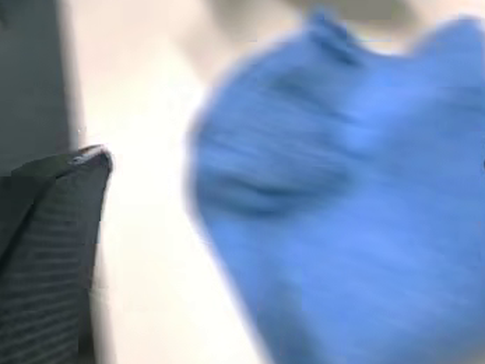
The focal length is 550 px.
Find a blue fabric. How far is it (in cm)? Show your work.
Pixel: (348, 206)
Endpoints: (297, 35), (459, 360)
Span in pixels = √((459 − 297)² + (360 − 35)²) = 363 px
True span ≈ 11.8 cm
Depth = focal length × true span / span in pixels = 550 × 11.8 / 363 = 17.9 cm
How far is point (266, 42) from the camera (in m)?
0.221
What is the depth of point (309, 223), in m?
0.166
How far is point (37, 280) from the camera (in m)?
0.069
